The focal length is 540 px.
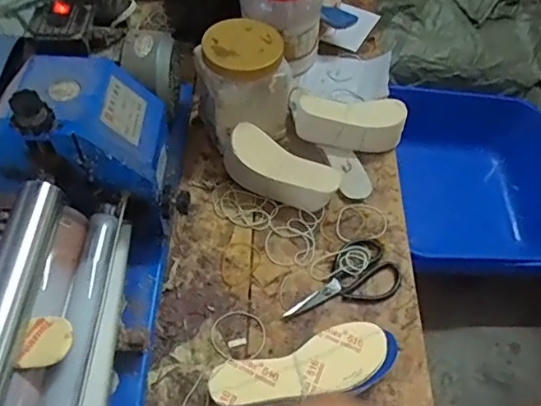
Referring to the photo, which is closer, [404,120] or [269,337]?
[269,337]

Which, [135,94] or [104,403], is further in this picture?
[135,94]

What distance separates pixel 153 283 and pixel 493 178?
1.271 metres

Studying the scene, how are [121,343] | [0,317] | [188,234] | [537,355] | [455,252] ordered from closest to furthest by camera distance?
1. [0,317]
2. [121,343]
3. [188,234]
4. [537,355]
5. [455,252]

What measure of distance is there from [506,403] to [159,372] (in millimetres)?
1075

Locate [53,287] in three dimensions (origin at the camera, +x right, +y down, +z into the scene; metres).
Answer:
(-0.237, 0.092, 0.590)

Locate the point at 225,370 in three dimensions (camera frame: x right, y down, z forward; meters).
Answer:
(-0.053, 0.197, 0.636)

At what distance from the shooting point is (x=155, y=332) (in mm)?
703

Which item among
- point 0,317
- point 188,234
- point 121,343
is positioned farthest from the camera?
point 188,234

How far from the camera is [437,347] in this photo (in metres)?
1.454

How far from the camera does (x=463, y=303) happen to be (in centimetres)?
160.2

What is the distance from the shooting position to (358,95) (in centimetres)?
98.6

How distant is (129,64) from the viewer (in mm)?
779

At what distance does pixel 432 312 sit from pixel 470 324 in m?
0.113

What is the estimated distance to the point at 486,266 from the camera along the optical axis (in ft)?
4.470

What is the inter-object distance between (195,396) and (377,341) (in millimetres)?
233

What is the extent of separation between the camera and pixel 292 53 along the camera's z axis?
973 millimetres

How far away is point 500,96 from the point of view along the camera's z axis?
1.558 meters

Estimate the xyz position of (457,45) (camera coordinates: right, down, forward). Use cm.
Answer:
(53.7, -45.2, 154.8)

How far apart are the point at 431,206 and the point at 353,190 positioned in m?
0.907

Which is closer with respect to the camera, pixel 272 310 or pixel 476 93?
pixel 272 310

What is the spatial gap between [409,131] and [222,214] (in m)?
0.933

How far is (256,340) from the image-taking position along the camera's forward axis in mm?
709
